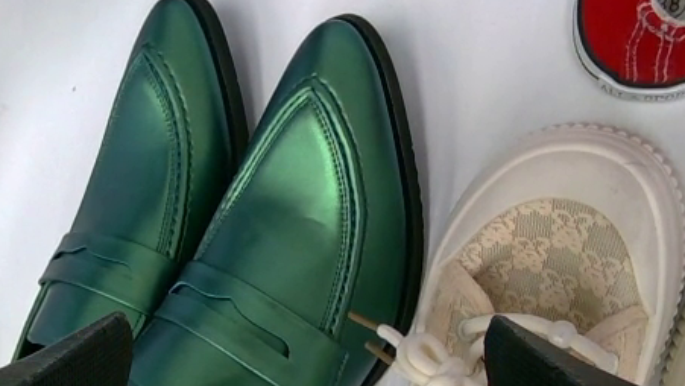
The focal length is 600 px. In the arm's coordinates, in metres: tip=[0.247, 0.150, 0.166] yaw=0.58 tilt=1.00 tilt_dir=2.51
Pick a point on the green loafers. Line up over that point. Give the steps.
Green loafers: at (271, 195)
Going straight down, the gripper lands at: (431, 306)
Gap right in the picture ≈ -0.071 m
Gap up in the picture ≈ 0.047 m
Picture right, in the arm's axes = (cos(yaw), sin(yaw)) = (cos(0.58), sin(0.58)) = (0.836, 0.548)
Picture up, in the arm's axes = (-sin(yaw), cos(yaw)) = (-0.548, 0.836)
Move = gap right × picture right + gap up × picture up = -0.071 × (0.836, 0.548) + 0.047 × (-0.548, 0.836) = (-0.085, 0.000) m
New position = tip + move = (0.247, 0.150) + (-0.085, 0.000) = (0.162, 0.150) m
Length of the move = √((-0.085)² + 0.000²) = 0.085 m
Lined up before moving (within 0.02 m)? 0.085 ≥ 0.02, so no
